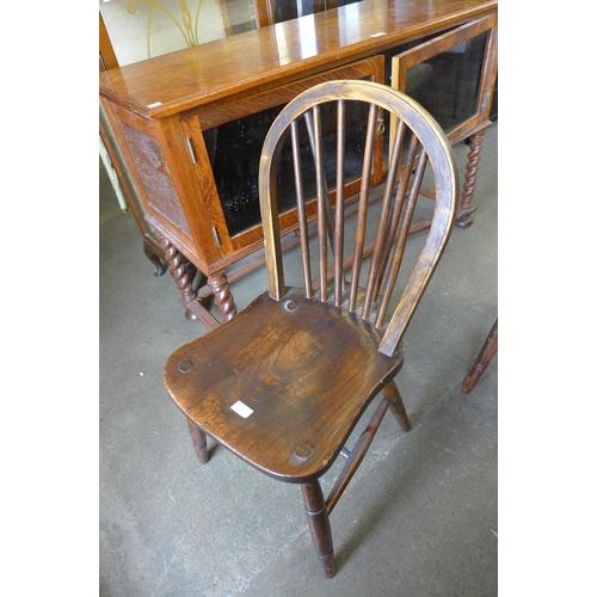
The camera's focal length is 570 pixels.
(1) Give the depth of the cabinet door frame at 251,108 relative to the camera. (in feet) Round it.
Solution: 4 feet
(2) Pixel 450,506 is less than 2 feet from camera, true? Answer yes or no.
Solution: No
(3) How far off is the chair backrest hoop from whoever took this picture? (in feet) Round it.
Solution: 3 feet
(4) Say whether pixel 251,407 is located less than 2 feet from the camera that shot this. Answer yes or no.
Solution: No
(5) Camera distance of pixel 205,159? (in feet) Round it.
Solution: 4 feet
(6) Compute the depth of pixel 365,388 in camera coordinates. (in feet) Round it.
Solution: 4 feet
